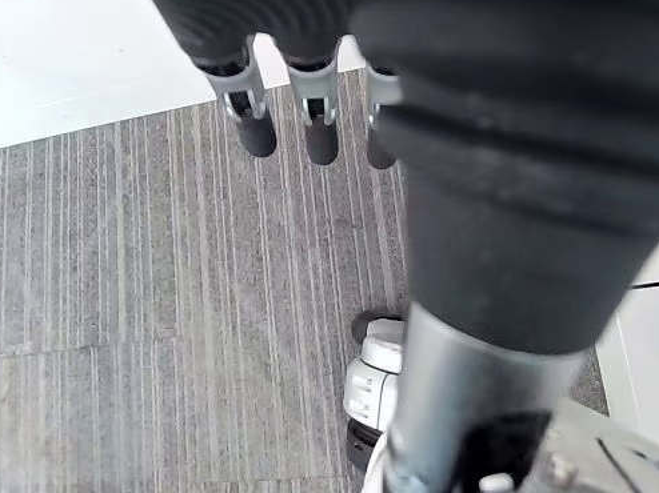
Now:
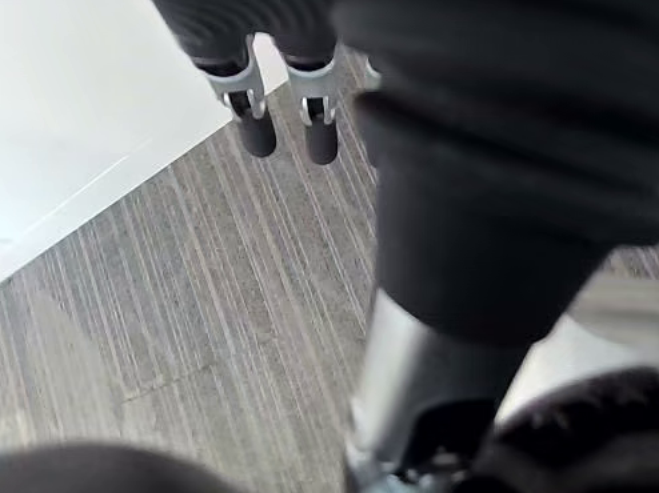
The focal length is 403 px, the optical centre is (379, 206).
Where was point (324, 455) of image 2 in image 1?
[190, 473]
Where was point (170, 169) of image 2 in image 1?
[117, 126]
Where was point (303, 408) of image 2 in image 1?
[182, 419]
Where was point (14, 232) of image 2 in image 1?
out of view
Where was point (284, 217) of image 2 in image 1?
[226, 217]
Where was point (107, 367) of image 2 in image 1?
out of view
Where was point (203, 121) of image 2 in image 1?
[171, 92]
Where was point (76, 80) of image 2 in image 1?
[49, 7]
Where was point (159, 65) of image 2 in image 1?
[147, 25]
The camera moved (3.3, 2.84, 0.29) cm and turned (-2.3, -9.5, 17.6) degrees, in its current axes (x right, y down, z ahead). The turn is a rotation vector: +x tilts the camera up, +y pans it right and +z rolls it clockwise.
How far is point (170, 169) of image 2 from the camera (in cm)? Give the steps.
Match in image 1: (117, 126)
Lens distortion: small
Without the rotation = (117, 126) rotated by (2.3, 9.5, -17.6) degrees = (189, 184)
Shift in x = 189 - 170 = 19 px
Pixels from centre = 189 - 379 = -190 px
Depth = (focal length · move right - pixels from centre · move ahead) / shift = (403 · 3.3 - (-190) · 0.29) / 19 = (1329.9 - (-55.1)) / 19 = 1385 / 19 = 72.9 cm
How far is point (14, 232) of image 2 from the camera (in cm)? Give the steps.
Match in image 1: out of view, so can't triangulate
Depth ≈ 80.5 cm
